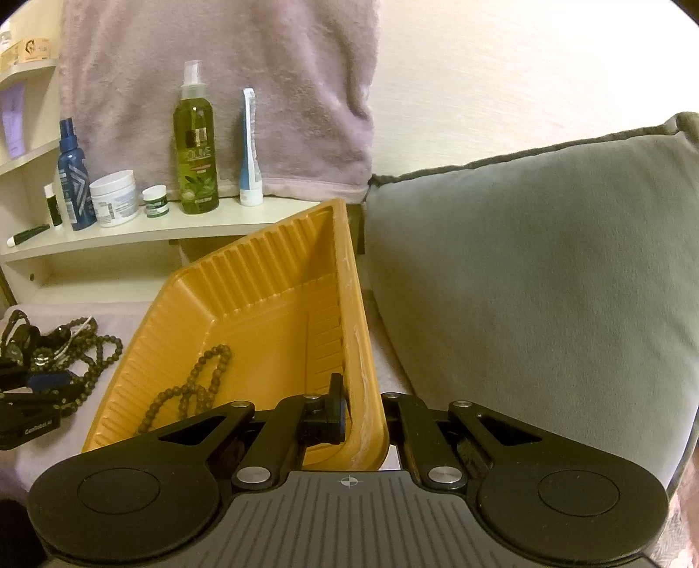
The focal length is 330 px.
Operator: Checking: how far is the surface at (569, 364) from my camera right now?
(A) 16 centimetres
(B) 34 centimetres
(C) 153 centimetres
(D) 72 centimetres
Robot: A
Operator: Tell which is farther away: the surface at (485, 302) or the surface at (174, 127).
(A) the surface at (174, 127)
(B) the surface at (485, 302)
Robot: A
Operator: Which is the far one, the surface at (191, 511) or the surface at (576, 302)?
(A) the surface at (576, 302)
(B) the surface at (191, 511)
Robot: A
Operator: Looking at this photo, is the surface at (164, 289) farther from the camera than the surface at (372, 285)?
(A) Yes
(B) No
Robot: B
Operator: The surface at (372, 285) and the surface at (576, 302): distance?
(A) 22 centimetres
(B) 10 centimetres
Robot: A
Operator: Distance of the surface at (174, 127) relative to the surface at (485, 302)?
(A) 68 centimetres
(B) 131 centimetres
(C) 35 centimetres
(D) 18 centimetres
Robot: C
